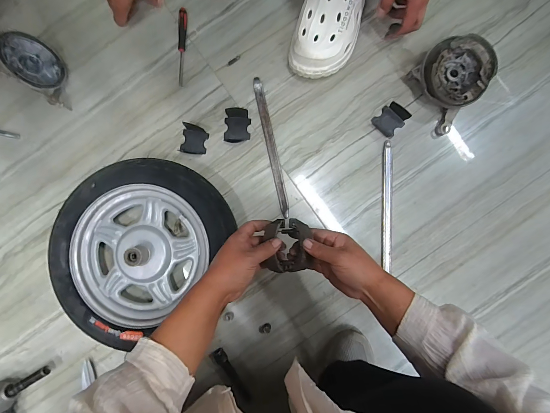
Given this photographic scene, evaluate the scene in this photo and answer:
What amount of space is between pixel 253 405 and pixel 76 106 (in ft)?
2.393

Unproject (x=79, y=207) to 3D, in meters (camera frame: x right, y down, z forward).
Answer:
(-0.371, 0.002, 0.527)

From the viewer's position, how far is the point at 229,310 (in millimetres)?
570

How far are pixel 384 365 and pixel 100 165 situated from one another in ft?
2.335

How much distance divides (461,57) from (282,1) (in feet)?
1.227

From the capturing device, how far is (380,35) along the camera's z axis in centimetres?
58.3

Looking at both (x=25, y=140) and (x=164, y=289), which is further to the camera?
(x=25, y=140)

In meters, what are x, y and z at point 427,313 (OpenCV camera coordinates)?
(0.194, 0.136, 0.354)

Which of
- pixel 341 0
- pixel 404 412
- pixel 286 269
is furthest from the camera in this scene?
pixel 341 0

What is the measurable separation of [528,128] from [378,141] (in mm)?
294

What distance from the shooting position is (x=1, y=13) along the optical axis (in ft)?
1.987

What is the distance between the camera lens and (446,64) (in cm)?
53.7

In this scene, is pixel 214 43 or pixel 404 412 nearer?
pixel 404 412

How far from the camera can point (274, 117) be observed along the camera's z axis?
575 mm

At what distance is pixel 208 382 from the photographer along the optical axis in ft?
1.876

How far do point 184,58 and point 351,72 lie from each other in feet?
1.159

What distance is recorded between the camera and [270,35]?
58.1 centimetres

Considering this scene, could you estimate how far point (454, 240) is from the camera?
1.836 feet

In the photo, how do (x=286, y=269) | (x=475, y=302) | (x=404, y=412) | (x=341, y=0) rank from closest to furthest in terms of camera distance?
1. (x=404, y=412)
2. (x=286, y=269)
3. (x=341, y=0)
4. (x=475, y=302)

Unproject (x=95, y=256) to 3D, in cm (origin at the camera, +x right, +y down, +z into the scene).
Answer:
(-35.6, 10.0, 55.1)

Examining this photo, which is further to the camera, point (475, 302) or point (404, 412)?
point (475, 302)

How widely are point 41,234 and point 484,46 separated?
0.955m

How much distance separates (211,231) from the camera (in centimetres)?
51.5
